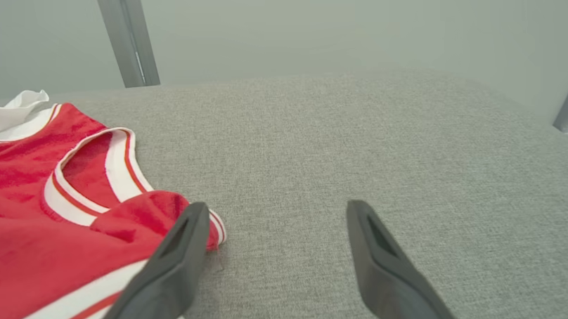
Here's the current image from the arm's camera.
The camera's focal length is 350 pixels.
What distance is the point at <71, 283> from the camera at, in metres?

0.122 m.

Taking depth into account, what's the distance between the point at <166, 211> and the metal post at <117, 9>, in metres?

0.609 m.

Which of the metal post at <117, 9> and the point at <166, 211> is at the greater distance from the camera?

The metal post at <117, 9>.

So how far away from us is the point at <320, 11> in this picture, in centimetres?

68.2 cm.

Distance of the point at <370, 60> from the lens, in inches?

29.4 in.

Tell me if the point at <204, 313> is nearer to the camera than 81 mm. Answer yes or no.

No.

